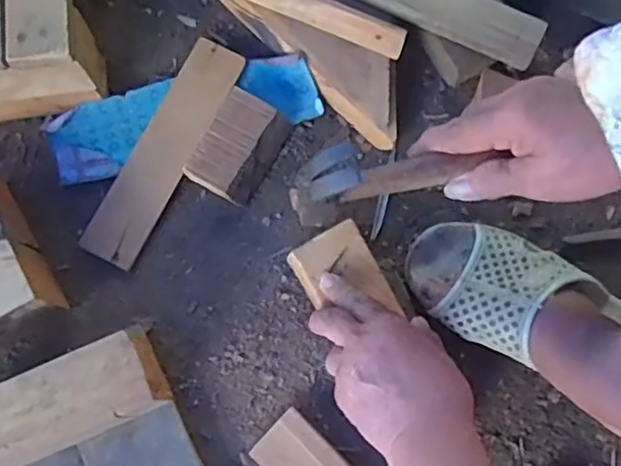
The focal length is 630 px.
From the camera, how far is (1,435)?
0.417 metres

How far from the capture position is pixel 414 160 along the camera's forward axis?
395 mm

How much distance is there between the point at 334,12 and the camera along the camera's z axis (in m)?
0.521

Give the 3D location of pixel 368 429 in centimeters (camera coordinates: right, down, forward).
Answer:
(3.6, 12.3, 39.4)

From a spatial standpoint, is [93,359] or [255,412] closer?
[93,359]

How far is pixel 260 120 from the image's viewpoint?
0.526 meters

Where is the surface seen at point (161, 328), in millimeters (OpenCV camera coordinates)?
(-121, 78, 514)

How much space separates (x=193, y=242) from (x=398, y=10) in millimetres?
259

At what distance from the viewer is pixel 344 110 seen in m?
0.544

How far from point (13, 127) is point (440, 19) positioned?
37.9cm

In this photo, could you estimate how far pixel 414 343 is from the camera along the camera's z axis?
0.397 metres

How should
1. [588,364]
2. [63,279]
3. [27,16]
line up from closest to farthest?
[588,364] → [27,16] → [63,279]

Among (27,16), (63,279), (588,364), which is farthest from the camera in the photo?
(63,279)

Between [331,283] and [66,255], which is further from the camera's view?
[66,255]

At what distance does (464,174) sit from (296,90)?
21.3cm

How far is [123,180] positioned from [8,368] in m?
0.175

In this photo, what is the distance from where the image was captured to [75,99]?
531 millimetres

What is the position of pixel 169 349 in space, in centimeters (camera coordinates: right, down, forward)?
(-11.4, 9.4, 51.1)

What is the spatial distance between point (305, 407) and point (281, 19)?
325 millimetres

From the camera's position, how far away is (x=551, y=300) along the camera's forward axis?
0.465 meters

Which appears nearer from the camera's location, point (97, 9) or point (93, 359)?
point (93, 359)

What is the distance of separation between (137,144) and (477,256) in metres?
0.293

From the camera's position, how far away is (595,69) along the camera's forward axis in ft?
0.972
